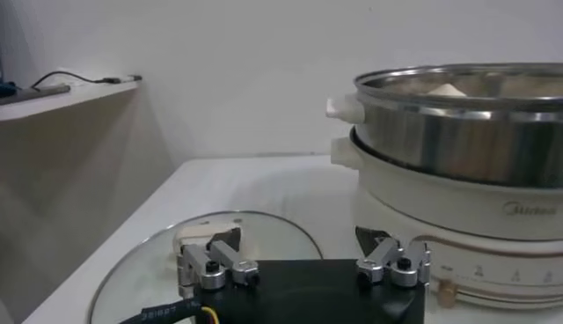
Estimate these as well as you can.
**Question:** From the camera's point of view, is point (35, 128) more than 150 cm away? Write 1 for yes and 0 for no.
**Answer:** 0

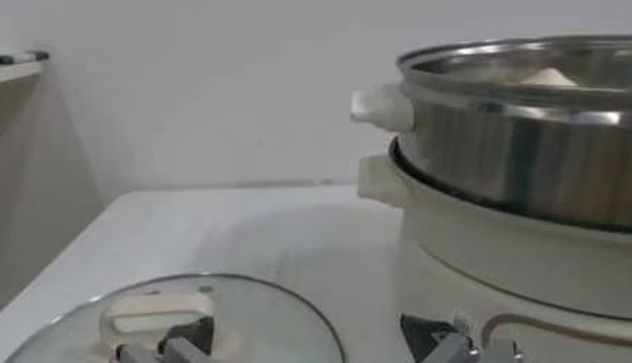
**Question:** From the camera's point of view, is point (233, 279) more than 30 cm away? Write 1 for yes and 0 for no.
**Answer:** 1

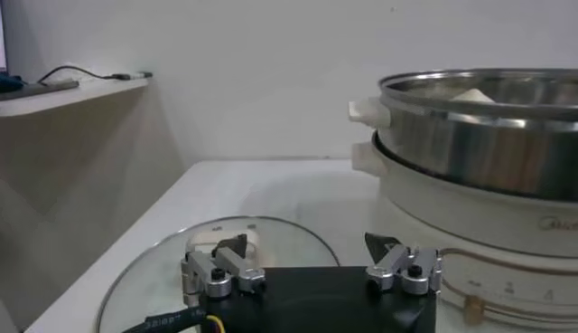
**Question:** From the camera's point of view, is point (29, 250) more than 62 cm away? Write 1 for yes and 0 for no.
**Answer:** 1

